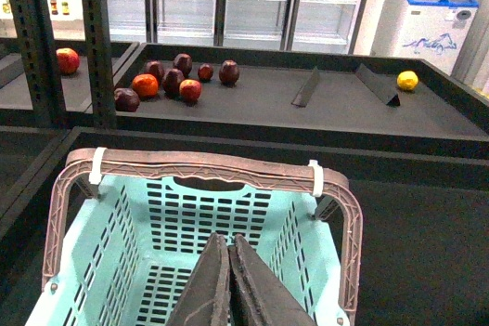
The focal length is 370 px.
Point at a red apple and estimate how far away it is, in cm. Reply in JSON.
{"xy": [190, 87], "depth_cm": 123.3}
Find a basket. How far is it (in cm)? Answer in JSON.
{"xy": [131, 247], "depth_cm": 57.3}
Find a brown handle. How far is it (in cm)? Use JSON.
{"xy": [133, 163], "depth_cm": 34.3}
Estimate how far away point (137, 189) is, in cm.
56.6
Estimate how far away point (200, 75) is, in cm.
145.1
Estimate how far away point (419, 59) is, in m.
1.51
